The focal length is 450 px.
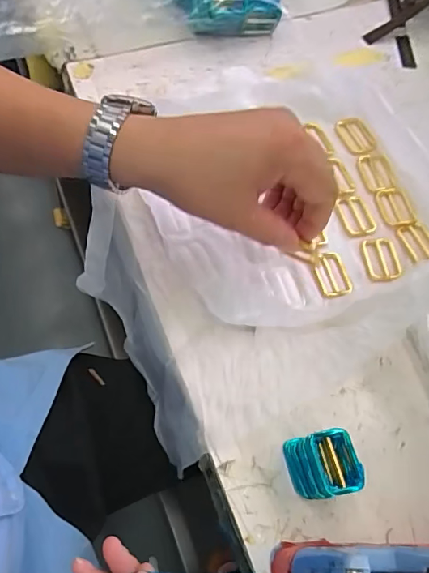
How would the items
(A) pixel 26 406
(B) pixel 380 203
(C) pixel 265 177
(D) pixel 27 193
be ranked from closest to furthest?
(C) pixel 265 177, (A) pixel 26 406, (B) pixel 380 203, (D) pixel 27 193

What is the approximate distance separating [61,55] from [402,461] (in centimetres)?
54.2

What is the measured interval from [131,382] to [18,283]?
3.248 feet

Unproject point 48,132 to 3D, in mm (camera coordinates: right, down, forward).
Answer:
(-124, -105, 350)

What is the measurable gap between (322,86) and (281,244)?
237 millimetres

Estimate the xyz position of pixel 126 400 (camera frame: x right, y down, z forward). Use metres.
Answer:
(-0.096, 0.126, 0.464)

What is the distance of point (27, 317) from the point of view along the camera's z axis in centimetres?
129.7

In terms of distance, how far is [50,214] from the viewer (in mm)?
1420

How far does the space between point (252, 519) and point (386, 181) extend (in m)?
0.360

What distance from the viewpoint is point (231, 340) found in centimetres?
38.5

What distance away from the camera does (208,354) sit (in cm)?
37.7

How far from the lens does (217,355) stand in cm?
37.4

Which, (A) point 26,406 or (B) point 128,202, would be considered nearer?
(A) point 26,406

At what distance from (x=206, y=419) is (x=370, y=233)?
0.814 ft

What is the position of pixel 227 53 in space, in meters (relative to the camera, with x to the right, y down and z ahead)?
(0.004, -0.245, 0.596)

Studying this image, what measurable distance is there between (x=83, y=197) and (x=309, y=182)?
0.940m

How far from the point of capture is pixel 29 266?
135.7 cm

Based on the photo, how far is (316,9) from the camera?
2.195 feet

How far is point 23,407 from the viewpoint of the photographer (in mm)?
398

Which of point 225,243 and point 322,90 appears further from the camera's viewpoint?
point 322,90

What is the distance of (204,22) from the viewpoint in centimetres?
58.1

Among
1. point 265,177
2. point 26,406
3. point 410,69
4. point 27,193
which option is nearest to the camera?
point 265,177

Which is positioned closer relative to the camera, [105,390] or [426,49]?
[105,390]
